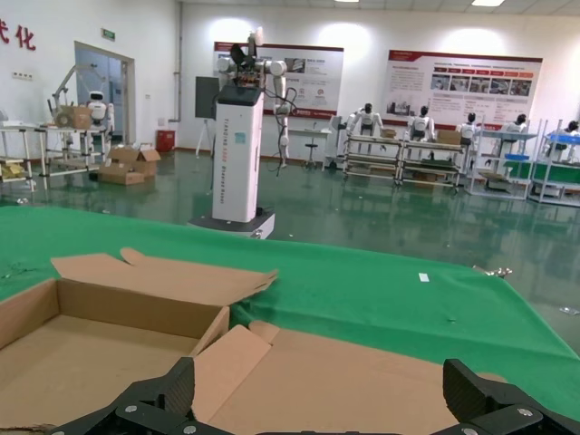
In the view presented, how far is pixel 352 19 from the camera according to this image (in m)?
6.09

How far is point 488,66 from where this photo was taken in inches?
231.10

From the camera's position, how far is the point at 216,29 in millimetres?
6536

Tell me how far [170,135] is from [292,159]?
2.40 metres

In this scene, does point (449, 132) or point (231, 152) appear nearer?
point (231, 152)

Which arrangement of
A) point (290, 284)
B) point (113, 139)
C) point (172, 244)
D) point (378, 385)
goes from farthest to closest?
point (113, 139) > point (172, 244) > point (290, 284) > point (378, 385)

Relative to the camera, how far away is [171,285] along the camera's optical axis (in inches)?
21.30

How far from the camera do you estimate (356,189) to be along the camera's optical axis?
17.303 ft

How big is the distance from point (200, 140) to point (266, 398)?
22.854 ft

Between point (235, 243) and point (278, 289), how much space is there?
227 mm

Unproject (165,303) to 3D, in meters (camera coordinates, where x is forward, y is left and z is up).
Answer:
(0.465, 0.166, -0.110)

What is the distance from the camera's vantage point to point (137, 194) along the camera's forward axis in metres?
4.28

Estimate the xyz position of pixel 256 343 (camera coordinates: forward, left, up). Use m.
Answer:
(0.432, 0.043, -0.151)

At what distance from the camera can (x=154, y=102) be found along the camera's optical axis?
6580 millimetres

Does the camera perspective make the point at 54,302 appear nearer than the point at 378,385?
No

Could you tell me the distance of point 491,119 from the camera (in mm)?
6017

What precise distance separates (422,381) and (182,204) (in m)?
3.88

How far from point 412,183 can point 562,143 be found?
2089mm

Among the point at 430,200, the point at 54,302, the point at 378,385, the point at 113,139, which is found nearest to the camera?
the point at 378,385

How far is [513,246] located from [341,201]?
198.7cm

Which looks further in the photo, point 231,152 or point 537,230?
point 537,230

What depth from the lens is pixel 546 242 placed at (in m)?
3.62

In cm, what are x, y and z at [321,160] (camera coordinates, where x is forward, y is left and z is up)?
(662.3, -54.5, 109.4)
